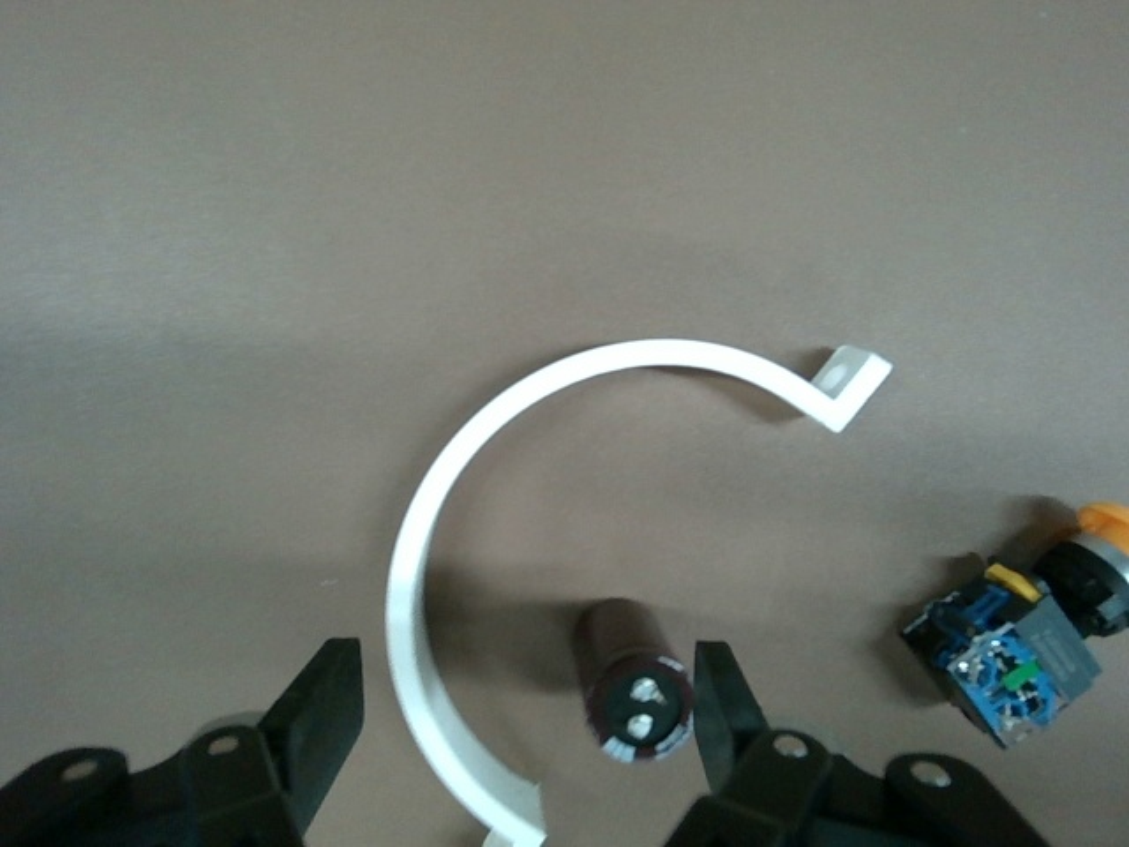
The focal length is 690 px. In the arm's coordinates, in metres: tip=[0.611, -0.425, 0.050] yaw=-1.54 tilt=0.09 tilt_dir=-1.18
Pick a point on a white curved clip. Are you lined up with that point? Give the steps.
White curved clip: pixel (524, 394)
Spot straight below the gripper: (524, 617)
Error right in the image ≈ 0.001 m
Error up in the image ≈ 0.071 m
Image right, in the arm's axes = (cos(yaw), sin(yaw)) = (cos(-1.54), sin(-1.54)) = (0.031, -1.000)
Image up, in the arm's axes = (-sin(yaw), cos(yaw)) = (1.000, 0.031)
Move = error right × image right + error up × image up = 0.001 × (0.031, -1.000) + 0.071 × (1.000, 0.031) = (0.071, 0.001) m
Target = tip + move = (0.611, -0.425) + (0.071, 0.001) = (0.682, -0.424) m
Distance to move = √(0.071² + 0.001²) = 0.071 m
Lined up (within 0.02 m)? 0.071 ≥ 0.02, so no
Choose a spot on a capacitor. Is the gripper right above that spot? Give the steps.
Capacitor: pixel (639, 690)
Spot straight below the gripper: (524, 617)
Error right in the image ≈ 0.028 m
Error up in the image ≈ -0.004 m
Image right, in the arm's axes = (cos(yaw), sin(yaw)) = (cos(-1.54), sin(-1.54)) = (0.031, -1.000)
Image up, in the arm's axes = (-sin(yaw), cos(yaw)) = (1.000, 0.031)
Move = error right × image right + error up × image up = 0.028 × (0.031, -1.000) + (-0.004) × (1.000, 0.031) = (-0.003, -0.028) m
Target = tip + move = (0.611, -0.425) + (-0.003, -0.028) = (0.608, -0.453) m
Distance to move = √((-0.003)² + (-0.028)²) = 0.028 m
Lined up (within 0.02 m)? 0.028 ≥ 0.02, so no
